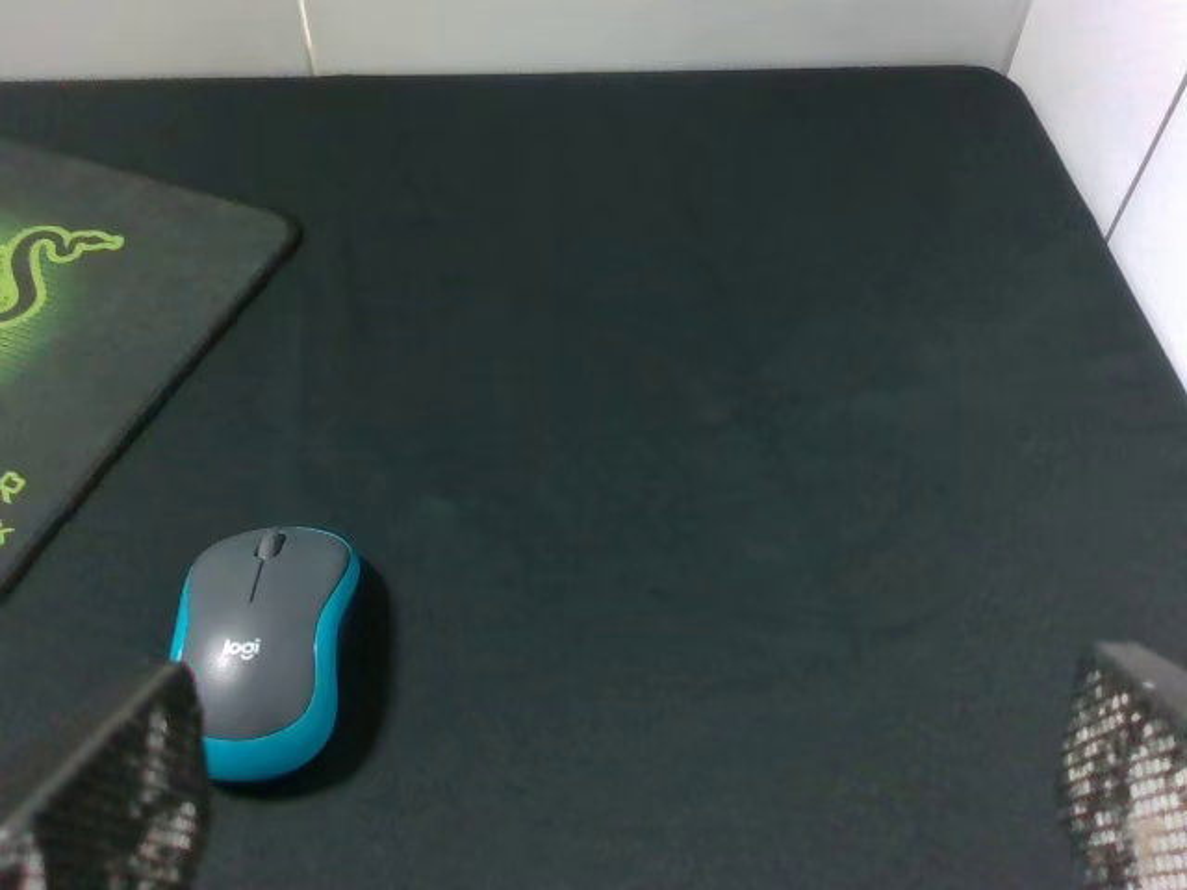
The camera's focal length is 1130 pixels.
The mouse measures 2.1 inches across.
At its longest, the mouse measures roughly 3.4 inches.
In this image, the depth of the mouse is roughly 14.9 inches.
